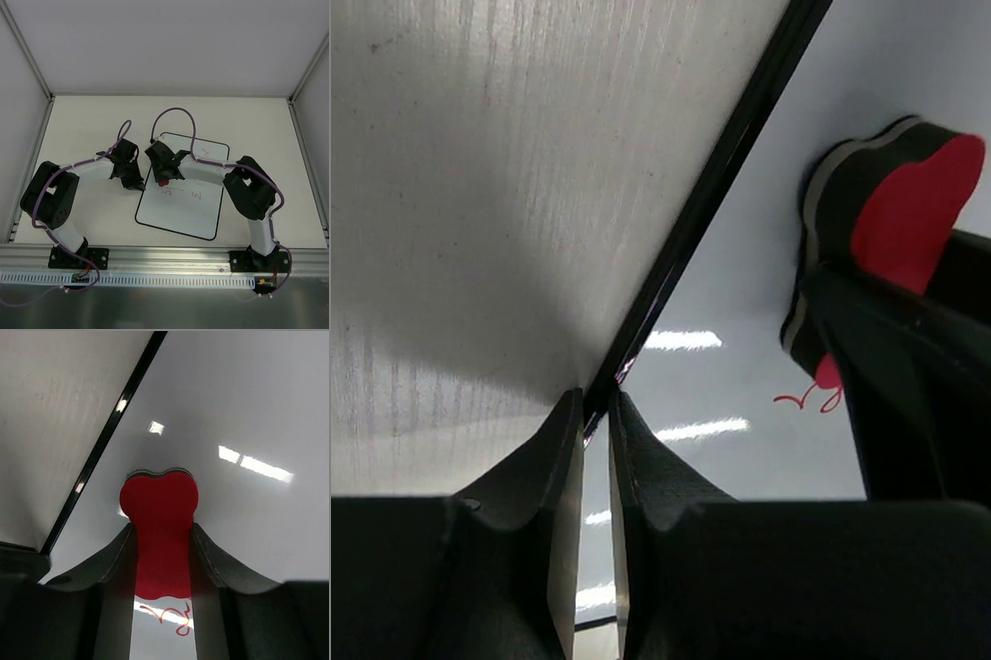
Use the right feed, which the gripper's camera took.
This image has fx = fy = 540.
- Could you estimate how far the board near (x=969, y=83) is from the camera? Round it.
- Approx. 5 inches.
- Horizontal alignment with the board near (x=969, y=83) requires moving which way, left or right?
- Right.
